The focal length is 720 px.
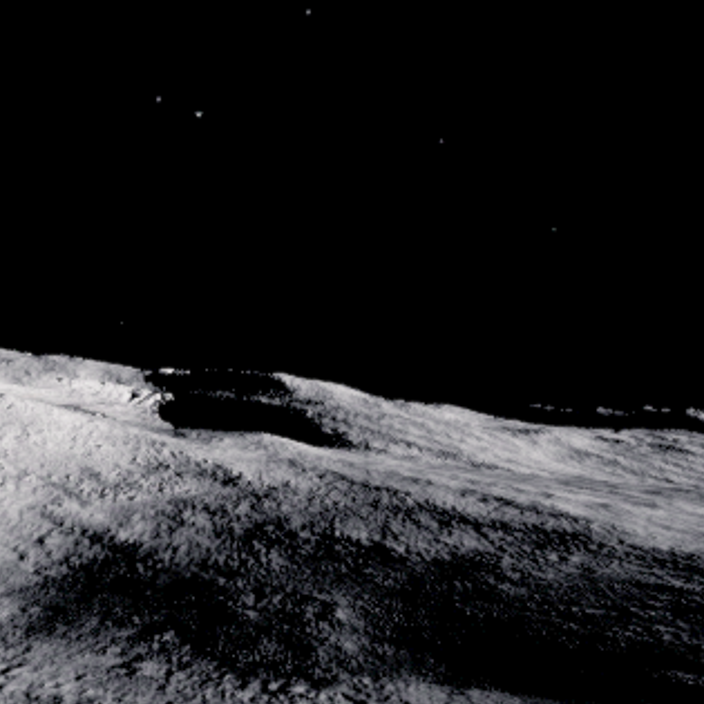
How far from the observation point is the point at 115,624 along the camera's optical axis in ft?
145

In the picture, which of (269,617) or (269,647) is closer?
(269,647)

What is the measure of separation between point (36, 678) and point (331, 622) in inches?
743

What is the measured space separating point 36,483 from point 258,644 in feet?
145

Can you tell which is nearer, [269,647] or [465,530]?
[269,647]

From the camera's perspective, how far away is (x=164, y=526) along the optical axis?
6929 cm

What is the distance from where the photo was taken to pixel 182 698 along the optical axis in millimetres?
30460

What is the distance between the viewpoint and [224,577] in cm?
5594

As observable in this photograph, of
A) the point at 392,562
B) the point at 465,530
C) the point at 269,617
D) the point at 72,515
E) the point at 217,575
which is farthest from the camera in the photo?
the point at 465,530

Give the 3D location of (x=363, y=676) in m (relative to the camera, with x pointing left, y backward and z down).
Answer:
(-0.53, -35.40, 17.15)

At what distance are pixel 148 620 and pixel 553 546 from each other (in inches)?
1612

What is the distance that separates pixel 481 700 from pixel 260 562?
108ft

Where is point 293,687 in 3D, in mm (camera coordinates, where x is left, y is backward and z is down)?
(2895, -33058, 16675)

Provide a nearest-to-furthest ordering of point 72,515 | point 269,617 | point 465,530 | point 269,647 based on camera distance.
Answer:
point 269,647 → point 269,617 → point 72,515 → point 465,530

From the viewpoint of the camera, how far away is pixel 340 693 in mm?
32084

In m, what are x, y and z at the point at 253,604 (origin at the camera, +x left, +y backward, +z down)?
(7.15, -49.02, 18.51)

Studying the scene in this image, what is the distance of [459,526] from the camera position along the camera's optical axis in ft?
255

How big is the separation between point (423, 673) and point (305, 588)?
61.8 ft

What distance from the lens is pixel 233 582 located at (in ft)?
179

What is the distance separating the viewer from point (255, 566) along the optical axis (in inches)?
2331

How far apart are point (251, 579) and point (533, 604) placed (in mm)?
21895

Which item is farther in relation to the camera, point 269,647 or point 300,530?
point 300,530

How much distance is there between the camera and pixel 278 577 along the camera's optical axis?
56045mm
